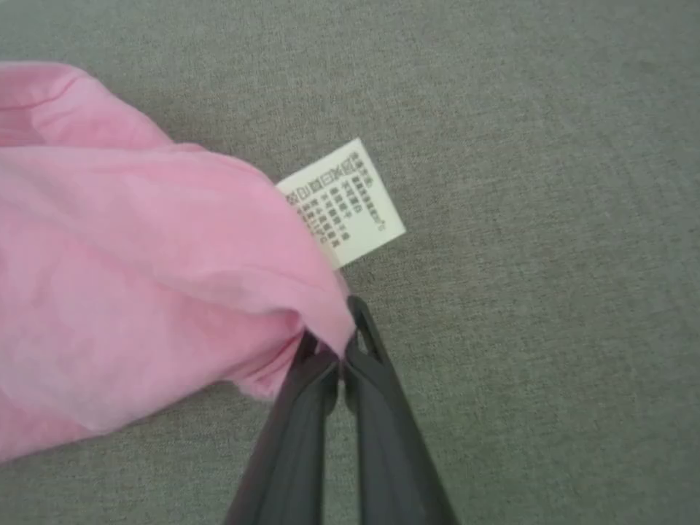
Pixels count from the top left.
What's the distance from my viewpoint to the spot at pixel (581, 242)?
14.2 cm.

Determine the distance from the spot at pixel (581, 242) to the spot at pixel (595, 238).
0.6 cm.

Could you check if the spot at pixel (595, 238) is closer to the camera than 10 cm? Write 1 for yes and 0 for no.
0

